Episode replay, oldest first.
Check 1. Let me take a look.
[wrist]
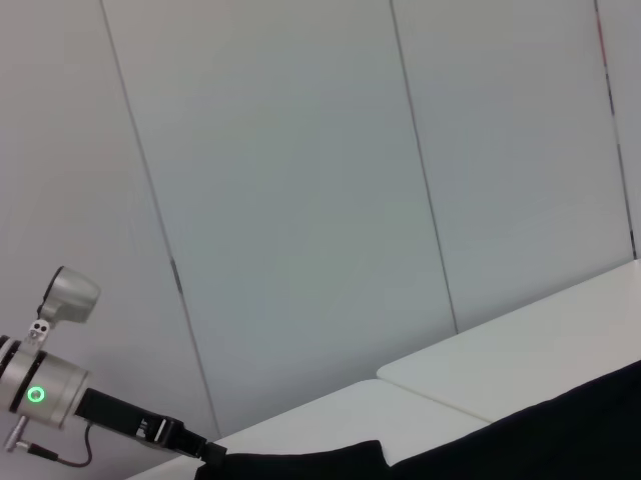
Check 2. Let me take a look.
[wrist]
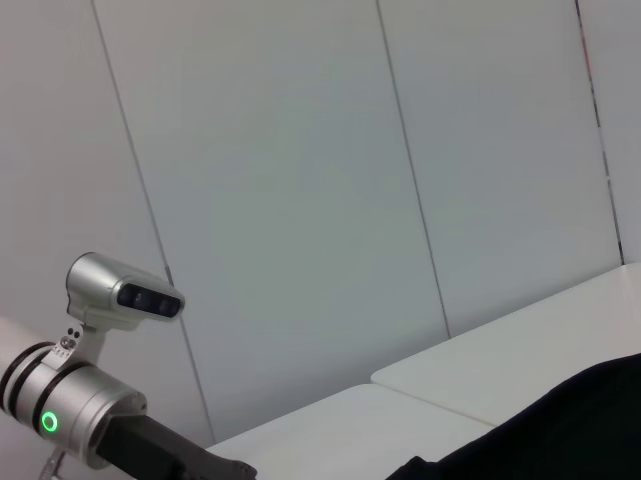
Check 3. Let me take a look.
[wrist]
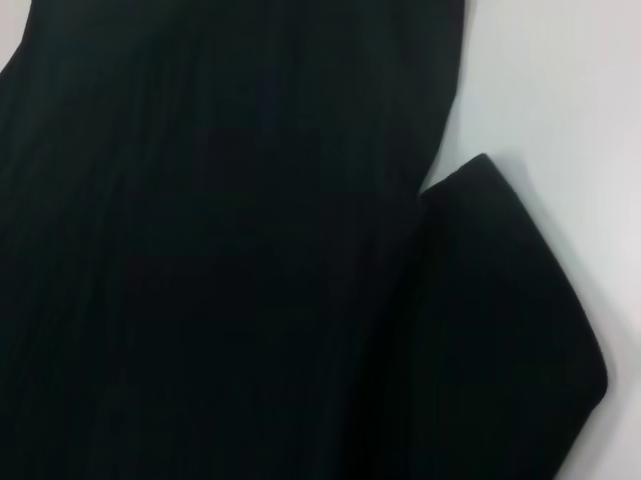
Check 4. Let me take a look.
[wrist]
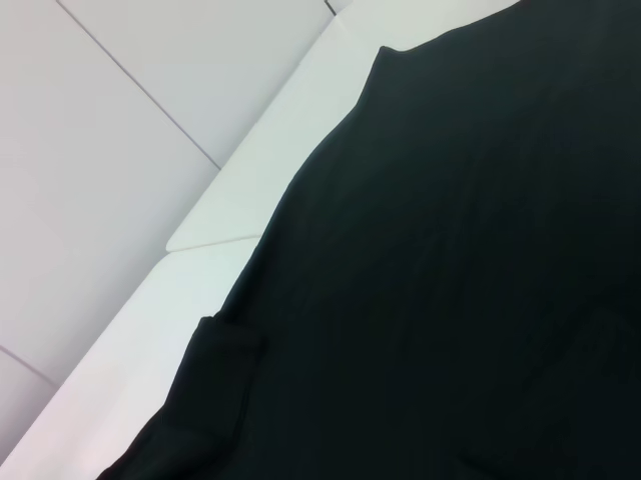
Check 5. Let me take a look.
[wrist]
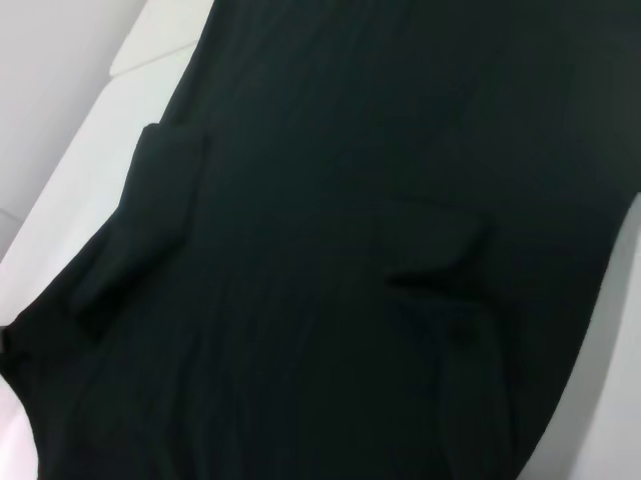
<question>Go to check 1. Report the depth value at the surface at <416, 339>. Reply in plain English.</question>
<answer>Depth: 36.6 inches.</answer>
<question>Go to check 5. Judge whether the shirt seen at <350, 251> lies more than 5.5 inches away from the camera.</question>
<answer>Yes</answer>
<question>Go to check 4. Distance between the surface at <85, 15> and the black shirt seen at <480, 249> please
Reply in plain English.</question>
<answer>roughly 27.3 inches</answer>
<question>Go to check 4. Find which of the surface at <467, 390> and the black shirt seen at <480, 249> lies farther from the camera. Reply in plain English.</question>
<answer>The farther one is the black shirt seen at <480, 249>.</answer>
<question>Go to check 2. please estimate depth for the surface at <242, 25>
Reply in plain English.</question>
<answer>32.0 inches from the camera.</answer>
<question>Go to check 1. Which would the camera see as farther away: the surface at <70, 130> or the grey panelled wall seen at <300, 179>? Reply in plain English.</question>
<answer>The grey panelled wall seen at <300, 179> is deeper.</answer>
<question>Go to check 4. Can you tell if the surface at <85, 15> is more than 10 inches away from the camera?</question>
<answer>Yes</answer>
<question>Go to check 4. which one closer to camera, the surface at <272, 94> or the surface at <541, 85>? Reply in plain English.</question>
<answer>The surface at <541, 85>, by the look of it.</answer>
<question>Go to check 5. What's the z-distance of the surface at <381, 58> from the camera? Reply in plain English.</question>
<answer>The surface at <381, 58> sits about 15.6 inches away.</answer>
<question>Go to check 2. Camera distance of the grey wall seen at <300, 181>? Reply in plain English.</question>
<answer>Its depth is about 33.6 inches.</answer>
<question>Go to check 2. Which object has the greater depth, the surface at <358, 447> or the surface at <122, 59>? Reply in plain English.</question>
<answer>the surface at <122, 59></answer>
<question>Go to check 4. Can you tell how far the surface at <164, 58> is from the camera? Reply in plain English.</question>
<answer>Somewhere near 36.2 inches.</answer>
